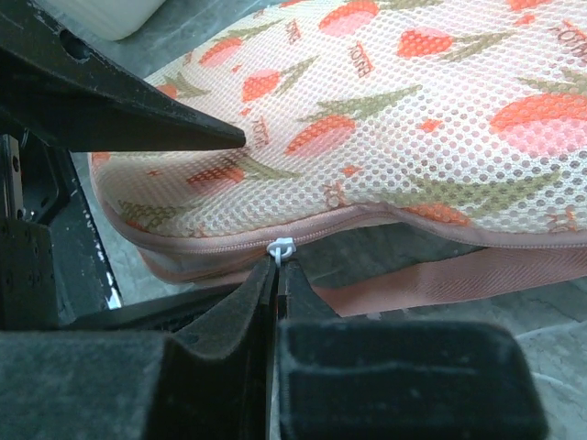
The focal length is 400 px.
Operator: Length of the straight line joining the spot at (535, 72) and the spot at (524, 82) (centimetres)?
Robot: 0.5 centimetres
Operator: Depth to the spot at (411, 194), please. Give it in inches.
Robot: 5.3 inches
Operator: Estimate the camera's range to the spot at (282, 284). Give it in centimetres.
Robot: 11.1 centimetres
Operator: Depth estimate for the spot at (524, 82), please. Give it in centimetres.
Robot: 13.2 centimetres
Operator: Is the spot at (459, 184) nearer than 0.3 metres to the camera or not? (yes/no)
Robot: yes
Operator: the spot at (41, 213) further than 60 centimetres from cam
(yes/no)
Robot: no
